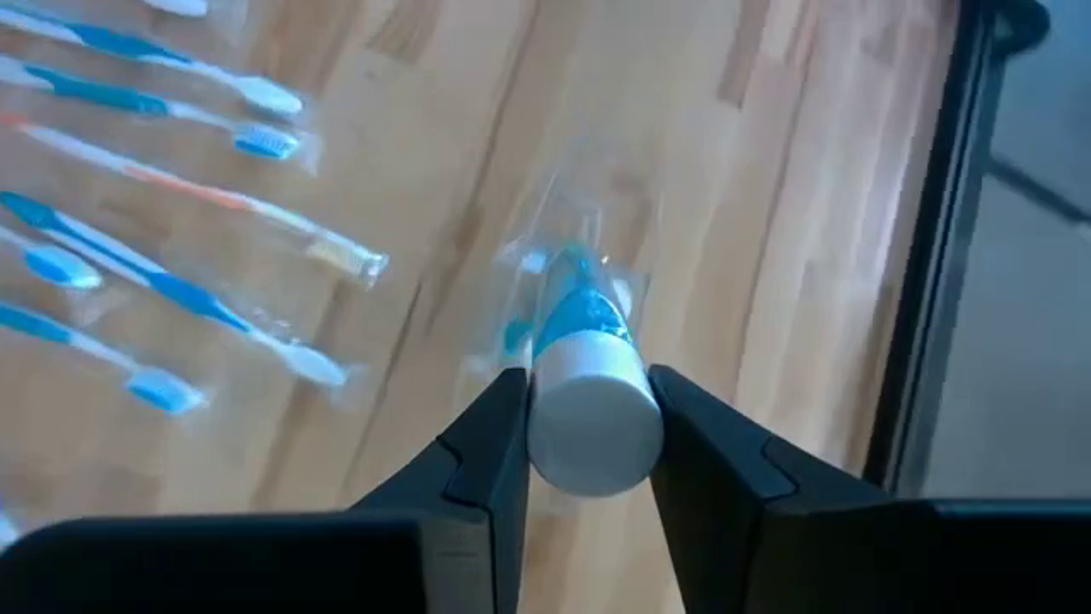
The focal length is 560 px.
A gripper closing on the white cap at (597, 420) needs an opening of about 2 centimetres.
The depth of the white cap at (597, 420) is 9 centimetres.
